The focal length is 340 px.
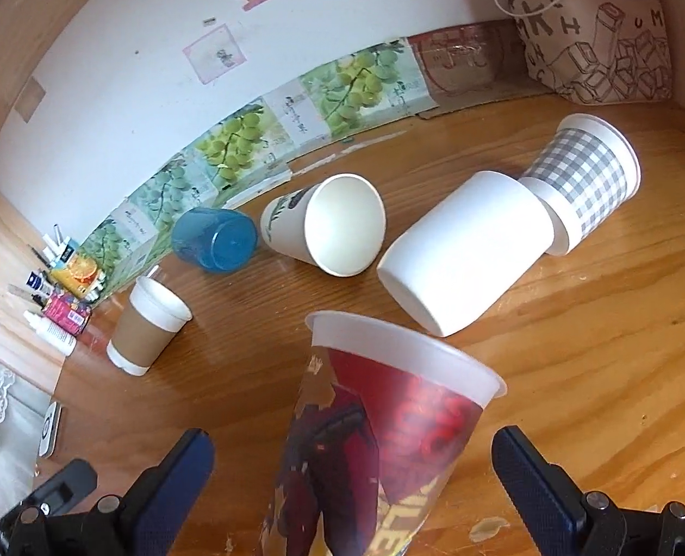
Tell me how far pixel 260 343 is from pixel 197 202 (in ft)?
1.291

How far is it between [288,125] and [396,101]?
159 millimetres

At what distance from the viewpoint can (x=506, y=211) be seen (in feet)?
0.521

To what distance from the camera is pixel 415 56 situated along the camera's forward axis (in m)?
0.385

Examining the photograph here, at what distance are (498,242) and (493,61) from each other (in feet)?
1.316

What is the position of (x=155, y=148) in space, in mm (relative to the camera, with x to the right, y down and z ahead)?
(-302, -224, 459)

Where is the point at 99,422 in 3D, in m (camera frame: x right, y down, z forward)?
(-0.303, 0.160, 0.303)

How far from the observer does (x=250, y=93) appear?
419mm

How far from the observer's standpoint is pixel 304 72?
40.3 centimetres

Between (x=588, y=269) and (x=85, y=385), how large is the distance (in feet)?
1.994

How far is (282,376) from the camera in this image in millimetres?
219

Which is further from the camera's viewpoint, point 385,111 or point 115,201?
point 115,201

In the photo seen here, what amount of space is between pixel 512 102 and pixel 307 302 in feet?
1.144

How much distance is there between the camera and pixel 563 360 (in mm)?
144

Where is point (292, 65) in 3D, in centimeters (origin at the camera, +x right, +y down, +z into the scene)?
(-6.9, -29.8, 39.4)

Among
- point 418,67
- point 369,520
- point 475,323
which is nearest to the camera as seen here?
point 369,520

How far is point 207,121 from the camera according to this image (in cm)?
44.2

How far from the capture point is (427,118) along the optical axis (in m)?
0.378

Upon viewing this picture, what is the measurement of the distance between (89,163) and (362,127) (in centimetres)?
47.4

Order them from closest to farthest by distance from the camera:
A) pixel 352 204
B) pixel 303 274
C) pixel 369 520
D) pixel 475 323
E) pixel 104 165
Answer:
pixel 369 520 → pixel 475 323 → pixel 352 204 → pixel 303 274 → pixel 104 165

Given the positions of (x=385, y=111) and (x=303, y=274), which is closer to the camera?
(x=303, y=274)

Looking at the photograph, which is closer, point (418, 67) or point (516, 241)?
point (516, 241)

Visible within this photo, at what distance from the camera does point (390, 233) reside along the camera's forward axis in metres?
0.268
